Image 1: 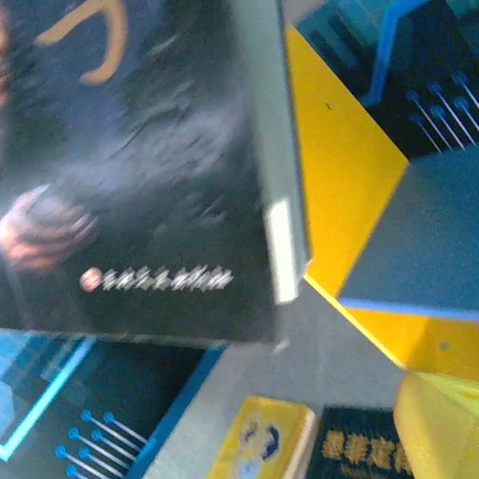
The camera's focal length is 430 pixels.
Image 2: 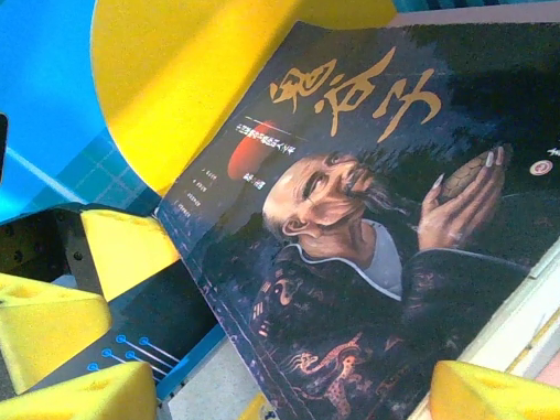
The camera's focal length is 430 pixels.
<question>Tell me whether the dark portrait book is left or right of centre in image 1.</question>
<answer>left</answer>
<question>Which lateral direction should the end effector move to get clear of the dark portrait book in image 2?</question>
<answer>left</answer>
